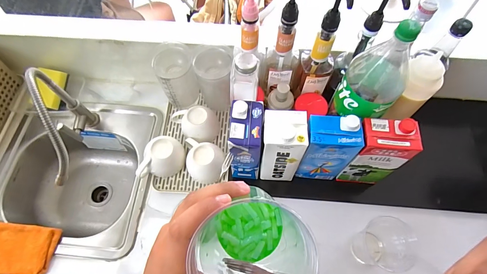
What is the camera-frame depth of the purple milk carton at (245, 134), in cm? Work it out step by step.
Edges: (247, 100), (242, 178)
Physical size across the line of sight ≈ 16.1 cm
Size in the image = √((247 − 242)² + (178 − 100)²) = 78 px
Focal length ≈ 280 px
Distance from the camera = focal length × physical size ÷ size in the image = 280 × 16.1 ÷ 78 = 57.8 cm
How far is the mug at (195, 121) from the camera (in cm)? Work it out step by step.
Edges: (171, 120), (218, 120)
Physical size across the line of sight ≈ 11.6 cm
Size in the image = 218 − 171 = 47 px
Distance from the camera = focal length × physical size ÷ size in the image = 280 × 11.6 ÷ 47 = 69.1 cm
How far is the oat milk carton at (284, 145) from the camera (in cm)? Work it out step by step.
Edges: (288, 110), (282, 180)
Physical size across the line of sight ≈ 14.5 cm
Size in the image = √((288 − 282)² + (180 − 110)²) = 70 px
Distance from the camera = focal length × physical size ÷ size in the image = 280 × 14.5 ÷ 70 = 58.0 cm
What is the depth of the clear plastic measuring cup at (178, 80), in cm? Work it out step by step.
Edges: (166, 42), (181, 109)
Physical size across the line of sight ≈ 16.5 cm
Size in the image = √((181 − 166)² + (109 − 42)²) = 69 px
Distance from the camera = focal length × physical size ÷ size in the image = 280 × 16.5 ÷ 69 = 67.0 cm
